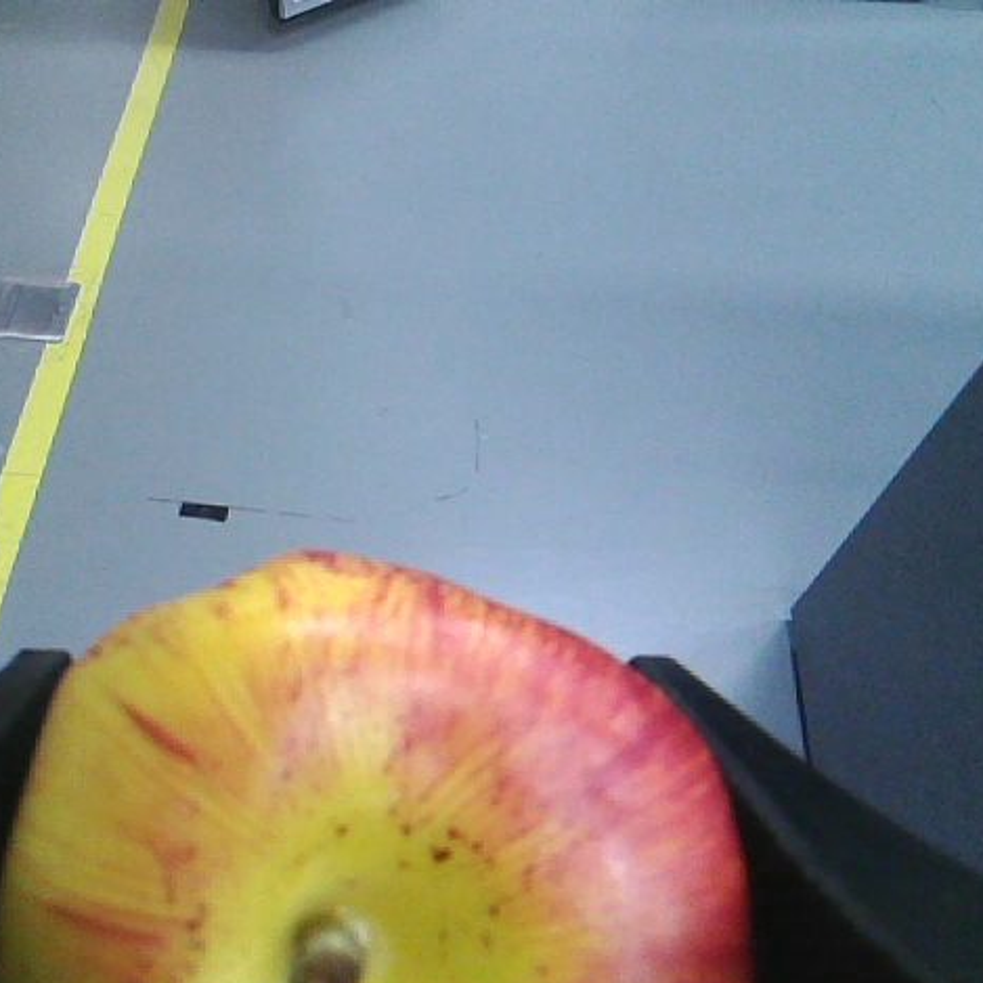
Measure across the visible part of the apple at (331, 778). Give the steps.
True size ≈ 6.7 cm
Edge pixels: (30, 778), (719, 778)
Size in pixels = 719 - 30 = 689 px
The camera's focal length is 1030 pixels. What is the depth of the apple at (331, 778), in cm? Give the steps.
Depth = focal length · true size / size in pixels = 1030 · 6.7 / 689 = 10.0 cm
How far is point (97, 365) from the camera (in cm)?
148.9
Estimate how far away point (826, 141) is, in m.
1.710
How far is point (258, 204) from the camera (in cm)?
166.3
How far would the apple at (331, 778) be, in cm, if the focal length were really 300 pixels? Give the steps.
Depth = focal length · true size / size in pixels = 300 · 6.7 / 689 = 2.9 cm
